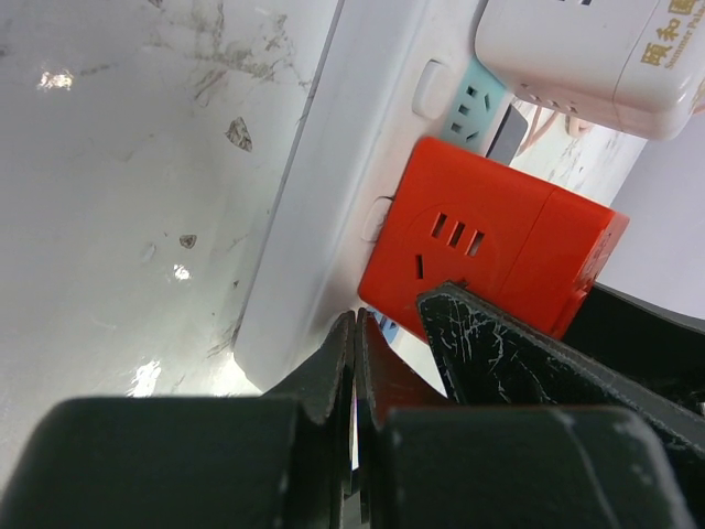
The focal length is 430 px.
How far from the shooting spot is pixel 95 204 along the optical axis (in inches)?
3.95

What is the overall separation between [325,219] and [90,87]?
0.067 metres

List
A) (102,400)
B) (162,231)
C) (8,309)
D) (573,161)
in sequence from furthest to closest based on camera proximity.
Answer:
(573,161) > (162,231) > (8,309) > (102,400)

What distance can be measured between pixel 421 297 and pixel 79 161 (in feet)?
0.301

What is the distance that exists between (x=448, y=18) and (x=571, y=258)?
72 mm

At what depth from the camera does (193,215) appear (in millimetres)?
122

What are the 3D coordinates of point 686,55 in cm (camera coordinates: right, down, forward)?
(7.4, -4.7, 9.6)

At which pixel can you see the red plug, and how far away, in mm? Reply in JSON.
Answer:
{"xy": [474, 248], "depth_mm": 126}

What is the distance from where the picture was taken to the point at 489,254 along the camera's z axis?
0.399 ft

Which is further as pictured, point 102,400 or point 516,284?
point 516,284

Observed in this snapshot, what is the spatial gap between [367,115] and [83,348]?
0.329 ft

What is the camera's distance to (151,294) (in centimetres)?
12.4

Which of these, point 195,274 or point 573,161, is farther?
point 573,161

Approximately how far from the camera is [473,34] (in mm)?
128

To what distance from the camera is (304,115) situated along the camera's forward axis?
0.135 m

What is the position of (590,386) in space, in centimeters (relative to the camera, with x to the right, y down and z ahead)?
(5.4, 2.8, 9.9)

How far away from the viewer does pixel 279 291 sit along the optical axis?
14.8 cm

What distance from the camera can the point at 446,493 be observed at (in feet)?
0.096
